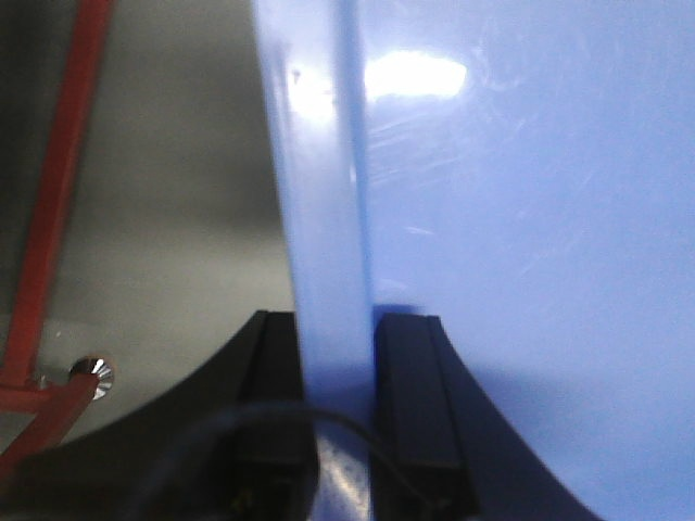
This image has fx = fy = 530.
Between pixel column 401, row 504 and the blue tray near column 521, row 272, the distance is 2.9 inches.
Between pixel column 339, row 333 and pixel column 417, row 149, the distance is 2.0 inches.
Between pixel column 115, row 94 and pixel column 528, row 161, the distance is 36.9 inches.
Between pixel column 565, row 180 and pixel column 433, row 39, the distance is 1.8 inches.
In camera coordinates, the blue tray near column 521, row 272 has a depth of 5.3 inches.
